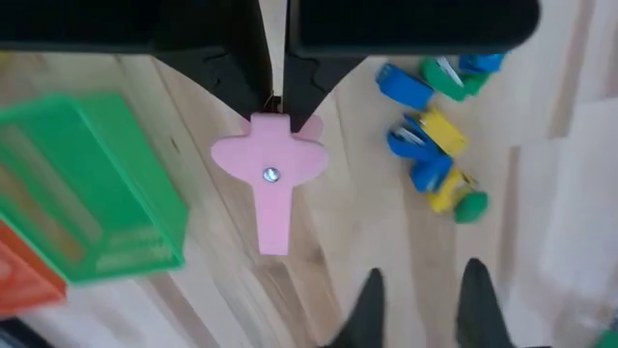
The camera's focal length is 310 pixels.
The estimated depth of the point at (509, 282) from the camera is 34.8 cm.
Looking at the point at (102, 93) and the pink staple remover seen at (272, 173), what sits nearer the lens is the pink staple remover seen at (272, 173).
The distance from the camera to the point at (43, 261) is 27.1 cm.
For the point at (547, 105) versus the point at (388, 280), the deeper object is the point at (388, 280).
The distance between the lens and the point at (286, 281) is 35.4 cm.
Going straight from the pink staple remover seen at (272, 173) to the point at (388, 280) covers 30.3 cm.
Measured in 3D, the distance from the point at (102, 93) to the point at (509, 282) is 42.8 cm.
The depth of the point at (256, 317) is 39.1 cm.
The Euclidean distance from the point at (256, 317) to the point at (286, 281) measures 7.9 cm.
